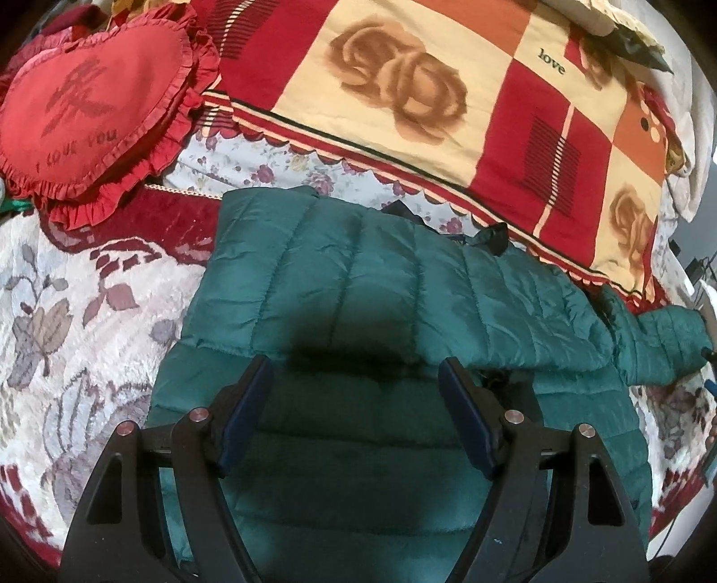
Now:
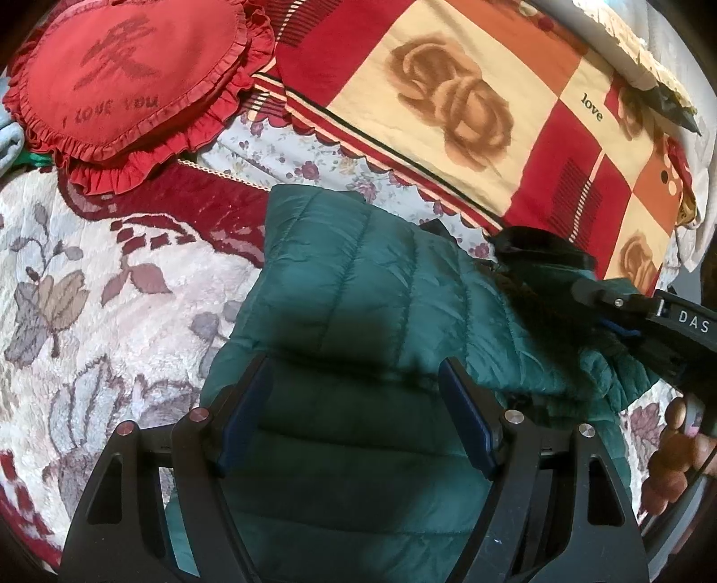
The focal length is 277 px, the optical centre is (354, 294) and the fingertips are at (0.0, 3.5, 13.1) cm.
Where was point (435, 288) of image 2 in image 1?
[379, 266]
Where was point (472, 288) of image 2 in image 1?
[428, 262]
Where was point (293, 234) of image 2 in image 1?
[231, 235]
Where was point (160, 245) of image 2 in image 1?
[131, 266]
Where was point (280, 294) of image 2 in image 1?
[218, 293]
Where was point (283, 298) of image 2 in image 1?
[221, 295]
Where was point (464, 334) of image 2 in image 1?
[411, 310]
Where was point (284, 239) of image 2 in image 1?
[223, 241]
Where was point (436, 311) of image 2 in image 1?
[379, 290]
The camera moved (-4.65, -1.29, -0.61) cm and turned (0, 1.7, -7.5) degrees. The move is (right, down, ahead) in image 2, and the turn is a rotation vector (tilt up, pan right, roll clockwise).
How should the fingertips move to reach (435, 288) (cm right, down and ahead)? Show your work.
Match in image 1: (379, 266)
Lens distortion: small
With the camera's turn undone = (379, 266) rotated by (0, -1.7, 7.5) degrees = (374, 269)
Shift in x = 374 − 435 = -61 px
Pixels from centre = 374 − 354 = 20 px
Depth = (focal length × move right − pixels from centre × move ahead) / shift = (277 × (-4.65) − 20 × (-0.61)) / (-61) = (-1288.05 − (-12.2)) / (-61) = -1275.85 / (-61) = 20.9 cm
Right of the camera ≈ 6.3 cm
Down from the camera ≈ -0.5 cm
From the fingertips = (right, down, depth) − fingertips = (6.3, -0.5, 20.9) − (0.0, 3.5, 13.1) = (6.3, -4.0, 7.8) cm
Between the fingers? no
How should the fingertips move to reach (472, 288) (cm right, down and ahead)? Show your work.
Match in image 1: (428, 262)
Lens distortion: too large to triangulate
Depth ≈ 22.3 cm
Right of the camera ≈ 10.1 cm
Down from the camera ≈ -0.5 cm
From the fingertips = (right, down, depth) − fingertips = (10.1, -0.5, 22.3) − (0.0, 3.5, 13.1) = (10.1, -4.0, 9.2) cm
Between the fingers? no
